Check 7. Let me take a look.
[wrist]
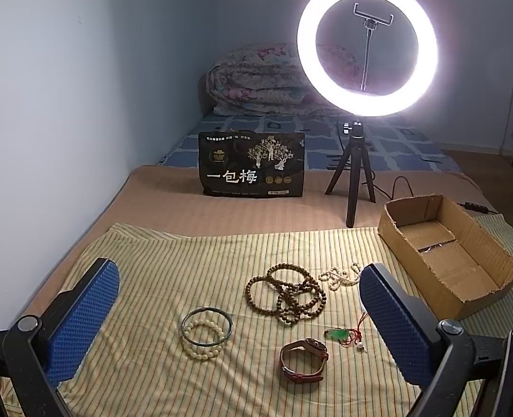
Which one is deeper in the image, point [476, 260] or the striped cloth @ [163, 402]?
Point [476, 260]
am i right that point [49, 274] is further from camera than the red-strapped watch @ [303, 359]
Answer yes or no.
Yes
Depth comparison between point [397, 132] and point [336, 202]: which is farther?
Point [397, 132]
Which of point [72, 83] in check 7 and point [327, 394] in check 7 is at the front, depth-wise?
Point [327, 394] in check 7
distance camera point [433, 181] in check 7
About 0.701 m
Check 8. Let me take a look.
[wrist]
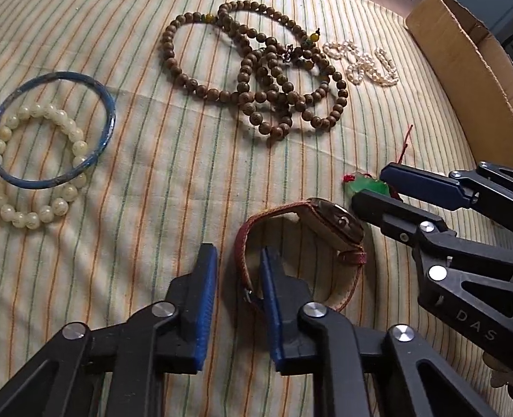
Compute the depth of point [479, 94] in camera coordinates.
About 0.192 m
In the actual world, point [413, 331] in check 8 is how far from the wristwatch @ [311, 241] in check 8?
About 0.076 m
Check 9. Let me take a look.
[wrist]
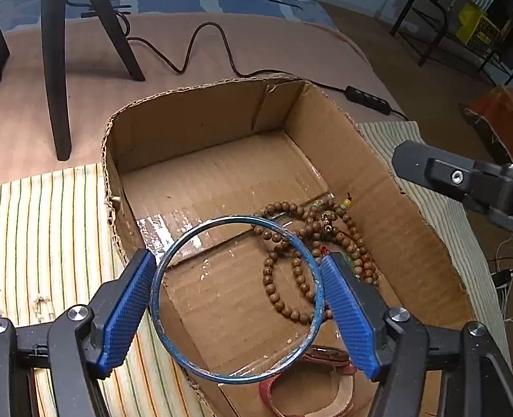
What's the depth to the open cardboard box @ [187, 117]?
About 0.192 m
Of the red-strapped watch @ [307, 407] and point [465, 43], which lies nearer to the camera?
The red-strapped watch @ [307, 407]
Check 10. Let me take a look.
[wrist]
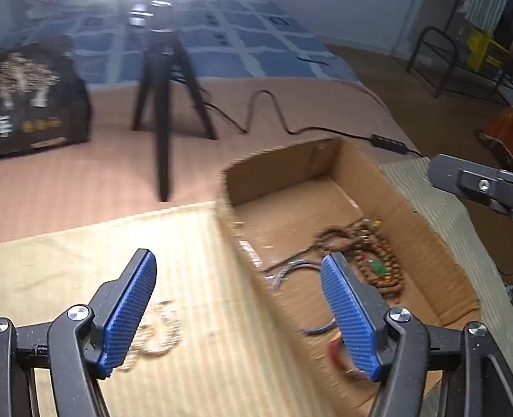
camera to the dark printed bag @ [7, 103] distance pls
About 0.240 m
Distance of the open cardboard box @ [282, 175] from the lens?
About 0.315 m
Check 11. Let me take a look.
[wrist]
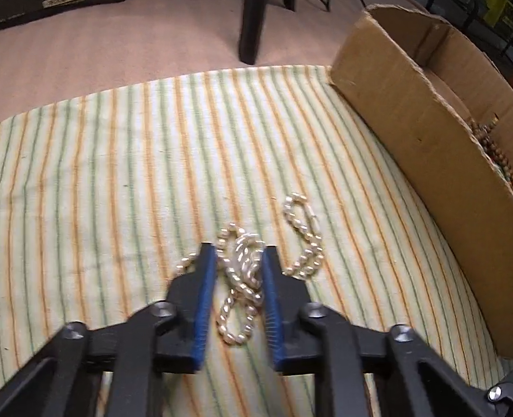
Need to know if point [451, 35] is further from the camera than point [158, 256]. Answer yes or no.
Yes
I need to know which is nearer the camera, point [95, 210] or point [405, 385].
Point [405, 385]
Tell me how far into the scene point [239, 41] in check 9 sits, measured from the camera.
About 0.336 m
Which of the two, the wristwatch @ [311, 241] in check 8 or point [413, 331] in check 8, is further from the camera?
The wristwatch @ [311, 241] in check 8
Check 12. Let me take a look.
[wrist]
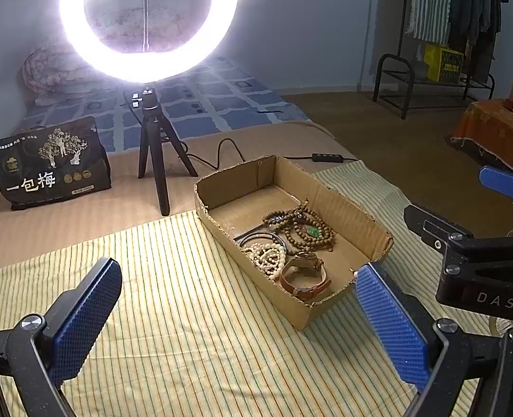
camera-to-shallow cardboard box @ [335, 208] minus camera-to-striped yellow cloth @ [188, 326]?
About 0.116 m
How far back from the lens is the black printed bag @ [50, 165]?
About 0.437 m
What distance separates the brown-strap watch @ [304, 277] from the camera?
About 0.373 m
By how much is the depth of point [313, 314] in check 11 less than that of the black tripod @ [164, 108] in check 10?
0.181 m
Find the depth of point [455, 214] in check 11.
About 0.140 m
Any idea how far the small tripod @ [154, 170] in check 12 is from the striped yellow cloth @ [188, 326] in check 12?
About 0.259 m
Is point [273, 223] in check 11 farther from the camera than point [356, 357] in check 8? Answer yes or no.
Yes
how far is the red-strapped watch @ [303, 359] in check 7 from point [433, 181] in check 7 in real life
About 0.621 m
